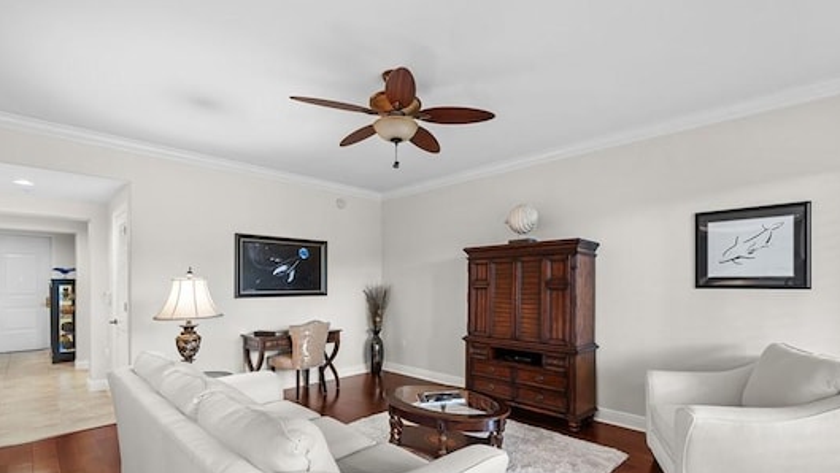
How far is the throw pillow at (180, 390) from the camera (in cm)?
175.6
